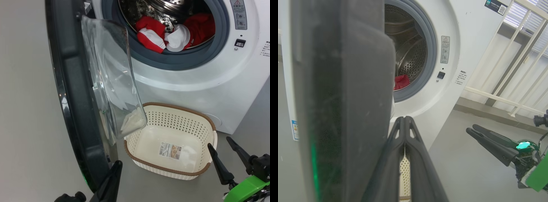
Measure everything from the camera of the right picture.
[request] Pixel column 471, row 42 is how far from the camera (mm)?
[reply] 403 millimeters
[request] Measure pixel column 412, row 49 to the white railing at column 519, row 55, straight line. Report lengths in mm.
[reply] 1097 millimeters
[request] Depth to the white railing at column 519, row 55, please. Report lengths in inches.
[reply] 48.9 inches
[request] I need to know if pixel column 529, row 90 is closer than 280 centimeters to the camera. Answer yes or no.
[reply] yes
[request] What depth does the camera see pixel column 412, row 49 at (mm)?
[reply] 699 millimeters
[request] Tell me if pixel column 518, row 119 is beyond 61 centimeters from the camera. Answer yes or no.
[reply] yes
